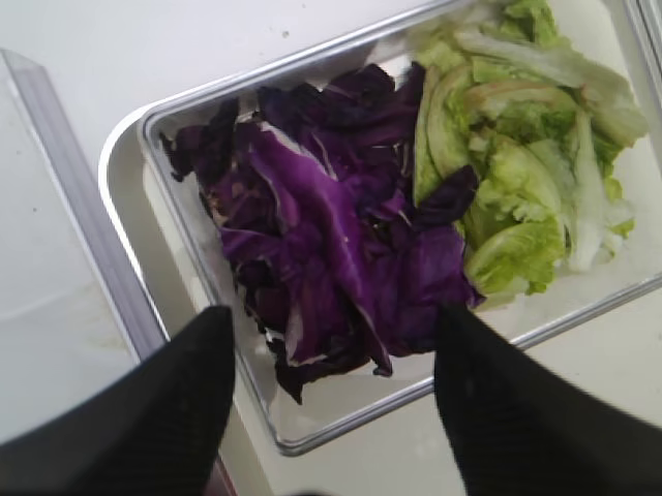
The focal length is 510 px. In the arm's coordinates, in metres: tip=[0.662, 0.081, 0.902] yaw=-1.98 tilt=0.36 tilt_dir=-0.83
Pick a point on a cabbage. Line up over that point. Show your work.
Cabbage: pixel (332, 248)
Going straight down, the gripper lands at: (303, 287)
Error right in the image ≈ 0.011 m
Error up in the image ≈ 0.016 m
Image right, in the arm's axes = (cos(yaw), sin(yaw)) = (cos(-1.98), sin(-1.98)) = (-0.398, -0.917)
Image up, in the arm's axes = (-sin(yaw), cos(yaw)) = (0.917, -0.398)
Move = error right * image right + error up * image up = 0.011 * (-0.398, -0.917) + 0.016 * (0.917, -0.398) = (0.010, -0.016) m
New position = tip + move = (0.662, 0.081) + (0.010, -0.016) = (0.672, 0.065) m
Distance to move = sqrt(0.010^2 + (-0.016)^2) = 0.019 m
Lined up before moving (within 0.02 m)? 0.019 < 0.02, so yes
